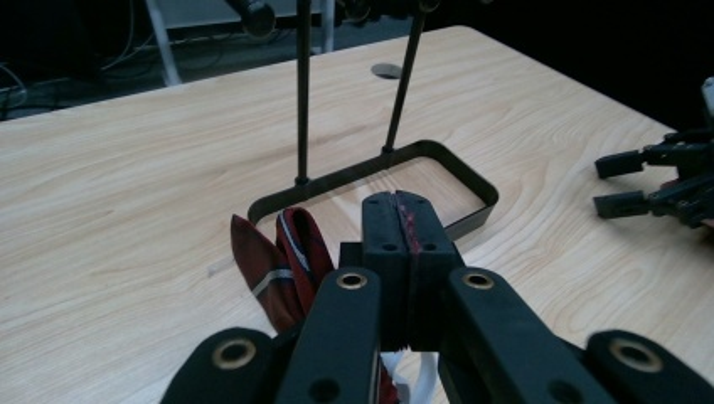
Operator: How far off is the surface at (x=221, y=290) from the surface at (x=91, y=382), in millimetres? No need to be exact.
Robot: 88 mm.
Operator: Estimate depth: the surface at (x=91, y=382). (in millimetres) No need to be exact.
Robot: 214 mm.
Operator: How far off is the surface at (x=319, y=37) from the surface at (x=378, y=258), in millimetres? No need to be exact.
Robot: 2192 mm.
